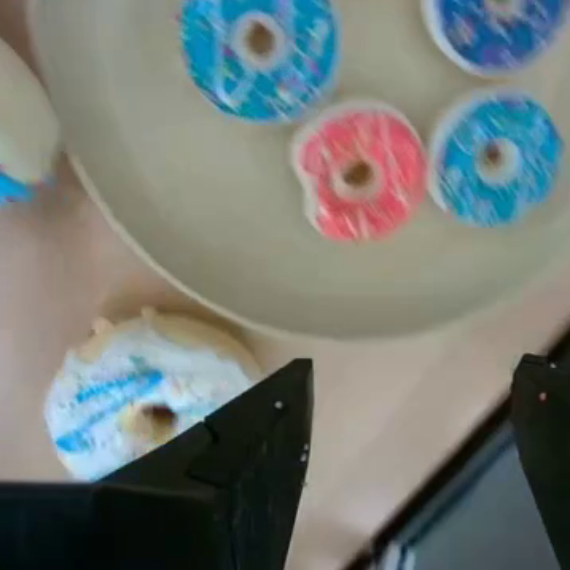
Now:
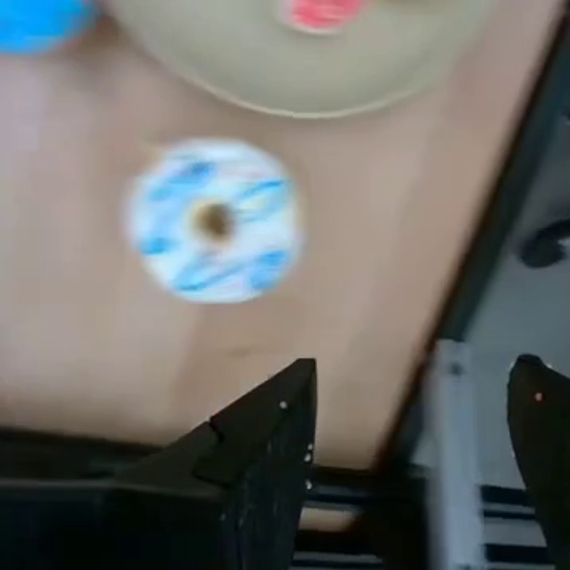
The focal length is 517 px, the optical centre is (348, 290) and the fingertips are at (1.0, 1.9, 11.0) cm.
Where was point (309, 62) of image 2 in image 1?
[323, 271]
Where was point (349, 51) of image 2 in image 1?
[377, 271]
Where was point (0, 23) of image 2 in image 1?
out of view
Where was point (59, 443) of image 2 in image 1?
out of view
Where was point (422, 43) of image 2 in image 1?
[479, 277]
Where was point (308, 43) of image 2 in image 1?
[328, 249]
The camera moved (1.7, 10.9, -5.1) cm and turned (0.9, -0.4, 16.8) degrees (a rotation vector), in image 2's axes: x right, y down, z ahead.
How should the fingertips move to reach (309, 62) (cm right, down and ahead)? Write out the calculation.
Same point in image 1: (323, 271)
Lens distortion: small
With the camera's turn undone = (323, 271) rotated by (-0.9, 0.4, -16.8) degrees = (323, 287)
Shift in y = 287 − 62 = 225 px
Pixels from centre = 287 − 290 = -3 px
Depth = (focal length × move down − pixels from centre × move ahead) / shift = (517 × 10.9 − (-3) × (-5.1)) / 225 = (5635.3 − 15.3) / 225 = 5620 / 225 = 25.0 cm
Right of the camera = (x − centre x) × depth / focal length = (309 − 348) × 25.0 / 517 = -1.9 cm
Down from the camera = (y − centre y) × depth / focal length = (62 − 290) × 25.0 / 517 = -11.0 cm
Offset = (right, down, depth) − fingertips = (-1.9, -11.0, 25.0) − (1.0, 1.9, 11.0) = (-2.9, -12.9, 14.0) cm
Between the fingers? no
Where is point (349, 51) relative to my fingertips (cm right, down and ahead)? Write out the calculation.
Same point in image 1: (377, 271)
Lens distortion: small
With the camera's turn undone = (377, 271) rotated by (-0.9, 0.4, -16.8) degrees = (375, 271)
Shift in y = 271 − 51 = 220 px
Pixels from centre = 271 − 290 = -19 px
Depth = (focal length × move down − pixels from centre × move ahead) / shift = (517 × 10.9 − (-19) × (-5.1)) / 220 = (5635.3 − 96.9) / 220 = 5538.4 / 220 = 25.2 cm
Right of the camera = (x − centre x) × depth / focal length = (349 − 348) × 25.2 / 517 = 0.0 cm
Down from the camera = (y − centre y) × depth / focal length = (51 − 290) × 25.2 / 517 = -11.6 cm
Offset = (right, down, depth) − fingertips = (0.0, -11.6, 25.2) − (1.0, 1.9, 11.0) = (-1.0, -13.5, 14.2) cm
Between the fingers? no
